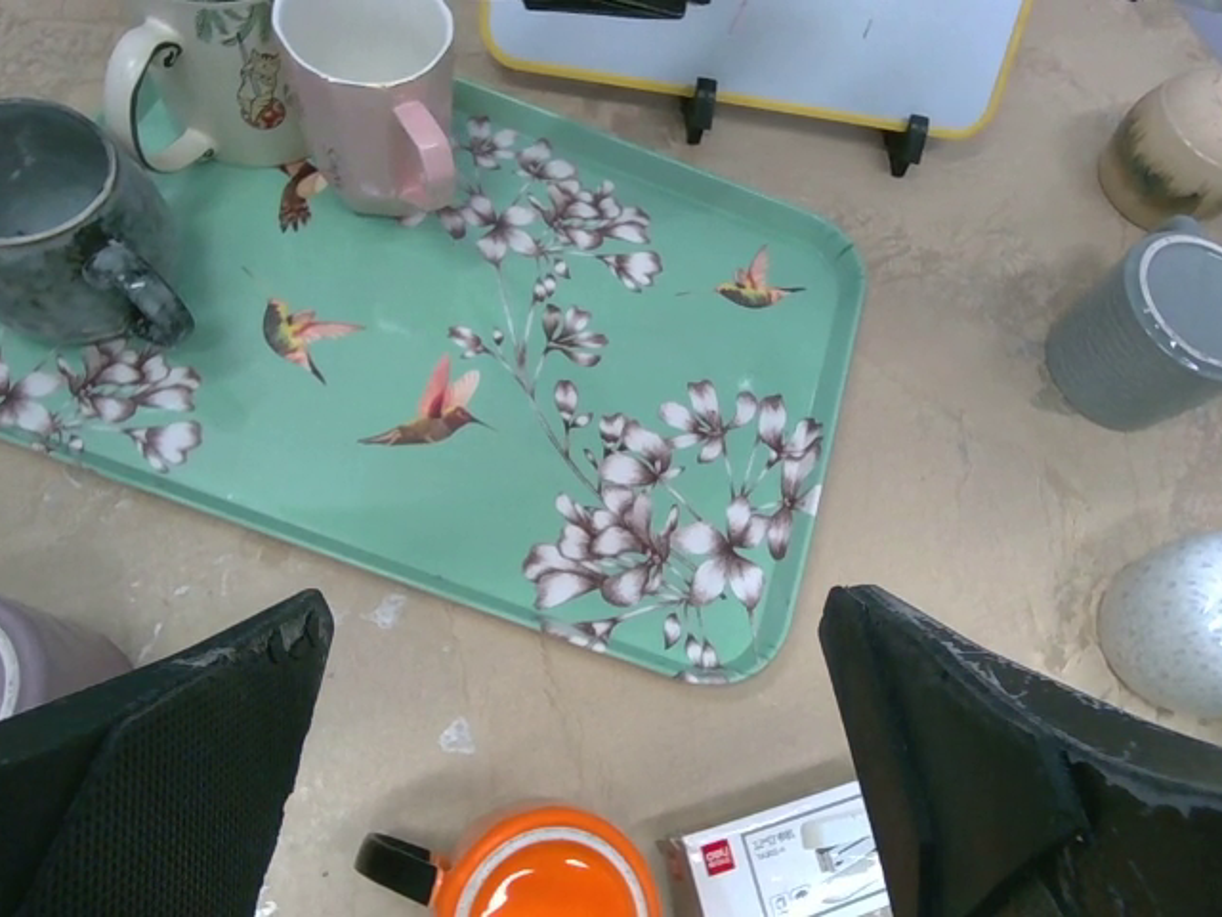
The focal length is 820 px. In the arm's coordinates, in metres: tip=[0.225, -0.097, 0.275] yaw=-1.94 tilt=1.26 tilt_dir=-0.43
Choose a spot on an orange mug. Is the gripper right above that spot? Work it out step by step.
Orange mug: at (543, 864)
Where the gripper would land: (517, 747)
Gap right in the picture: about 0.008 m
Gap up in the picture: about -0.047 m
Picture right, in the arm's axes = (cos(yaw), sin(yaw)) = (cos(-1.94), sin(-1.94)) = (-0.361, -0.933)
Picture up, in the arm's axes = (-sin(yaw), cos(yaw)) = (0.933, -0.361)
Move = gap right * picture right + gap up * picture up = 0.008 * (-0.361, -0.933) + (-0.047) * (0.933, -0.361) = (-0.047, 0.010) m
Goal = tip + move = (0.225, -0.097) + (-0.047, 0.010) = (0.178, -0.087) m
Distance to move = sqrt((-0.047)^2 + 0.010^2) = 0.048 m
Lined up (within 0.02 m)? 0.048 >= 0.02, so no
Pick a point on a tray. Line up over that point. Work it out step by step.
Tray: at (537, 438)
Where the gripper would land: (517, 747)
Gap right in the picture: about 0.000 m
Gap up in the picture: about 0.157 m
Picture right, in the arm's axes = (cos(yaw), sin(yaw)) = (cos(-1.94), sin(-1.94)) = (-0.361, -0.933)
Picture up, in the arm's axes = (-sin(yaw), cos(yaw)) = (0.933, -0.361)
Move = gap right * picture right + gap up * picture up = 0.000 * (-0.361, -0.933) + 0.157 * (0.933, -0.361) = (0.146, -0.057) m
Goal = tip + move = (0.225, -0.097) + (0.146, -0.057) = (0.371, -0.154) m
Distance to move = sqrt(0.146^2 + (-0.057)^2) = 0.157 m
Lined up before the move (within 0.02 m)? 0.157 >= 0.02, so no
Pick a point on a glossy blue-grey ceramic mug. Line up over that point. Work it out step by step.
Glossy blue-grey ceramic mug: at (42, 214)
Where the gripper would land: (517, 747)
Gap right in the picture: about -0.228 m
Gap up in the picture: about 0.213 m
Picture right, in the arm's axes = (cos(yaw), sin(yaw)) = (cos(-1.94), sin(-1.94)) = (-0.361, -0.933)
Picture up, in the arm's axes = (-sin(yaw), cos(yaw)) = (0.933, -0.361)
Move = gap right * picture right + gap up * picture up = -0.228 * (-0.361, -0.933) + 0.213 * (0.933, -0.361) = (0.281, 0.136) m
Goal = tip + move = (0.225, -0.097) + (0.281, 0.136) = (0.506, 0.039) m
Distance to move = sqrt(0.281^2 + 0.136^2) = 0.312 m
Lined up before the move (within 0.02 m)? 0.312 >= 0.02, so no
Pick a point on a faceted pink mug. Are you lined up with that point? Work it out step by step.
Faceted pink mug: at (369, 46)
Where the gripper would land: (517, 747)
Gap right in the picture: about -0.098 m
Gap up in the picture: about 0.314 m
Picture right, in the arm's axes = (cos(yaw), sin(yaw)) = (cos(-1.94), sin(-1.94)) = (-0.361, -0.933)
Picture up, in the arm's axes = (-sin(yaw), cos(yaw)) = (0.933, -0.361)
Move = gap right * picture right + gap up * picture up = -0.098 * (-0.361, -0.933) + 0.314 * (0.933, -0.361) = (0.328, -0.022) m
Goal = tip + move = (0.225, -0.097) + (0.328, -0.022) = (0.553, -0.119) m
Distance to move = sqrt(0.328^2 + (-0.022)^2) = 0.329 m
Lined up (within 0.02 m)? 0.329 >= 0.02, so no
